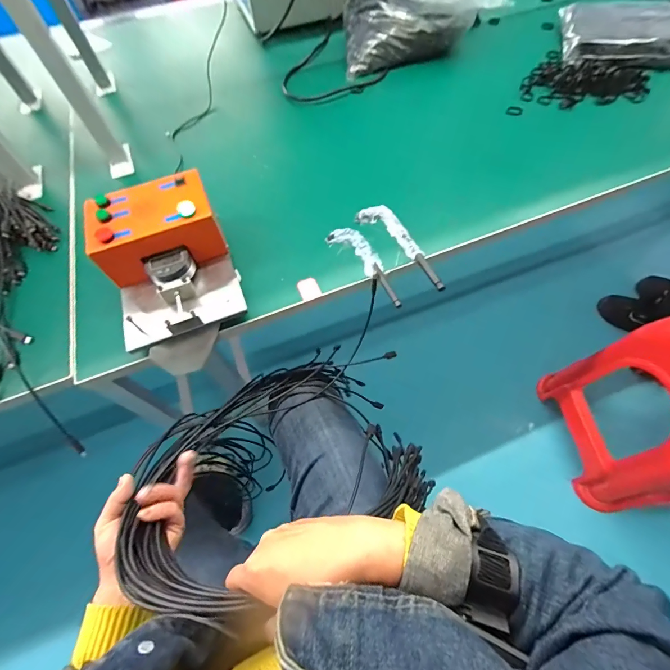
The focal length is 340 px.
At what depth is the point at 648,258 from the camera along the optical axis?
5.840ft

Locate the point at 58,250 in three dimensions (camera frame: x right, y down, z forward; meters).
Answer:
(-0.438, -0.134, 0.544)

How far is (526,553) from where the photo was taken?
245 mm

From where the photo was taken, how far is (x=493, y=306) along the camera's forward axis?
61.55 inches

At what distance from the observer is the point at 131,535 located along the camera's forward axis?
1.059 feet

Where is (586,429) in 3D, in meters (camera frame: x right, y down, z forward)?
(0.695, 0.260, 0.948)

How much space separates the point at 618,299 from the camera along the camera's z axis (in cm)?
128.4

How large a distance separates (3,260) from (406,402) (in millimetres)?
1590

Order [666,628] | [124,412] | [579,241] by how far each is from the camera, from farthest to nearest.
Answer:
[579,241] > [124,412] > [666,628]

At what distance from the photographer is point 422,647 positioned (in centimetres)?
16.8

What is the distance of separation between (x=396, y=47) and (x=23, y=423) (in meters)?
1.544

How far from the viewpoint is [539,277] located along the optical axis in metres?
1.543

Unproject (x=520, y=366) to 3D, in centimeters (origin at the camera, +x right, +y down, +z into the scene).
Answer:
(90.1, 15.2, 167.1)

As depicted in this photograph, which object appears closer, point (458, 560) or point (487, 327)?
point (458, 560)

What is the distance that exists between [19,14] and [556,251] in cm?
172.3

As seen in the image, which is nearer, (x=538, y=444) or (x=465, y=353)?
(x=538, y=444)

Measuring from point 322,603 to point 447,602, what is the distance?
94 millimetres

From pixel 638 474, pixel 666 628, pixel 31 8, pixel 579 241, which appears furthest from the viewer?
pixel 579 241

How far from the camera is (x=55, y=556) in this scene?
5.116 feet

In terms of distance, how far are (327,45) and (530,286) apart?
123.3 cm

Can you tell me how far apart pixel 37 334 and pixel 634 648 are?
0.651 meters

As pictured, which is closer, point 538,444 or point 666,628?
point 666,628

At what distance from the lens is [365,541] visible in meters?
0.241
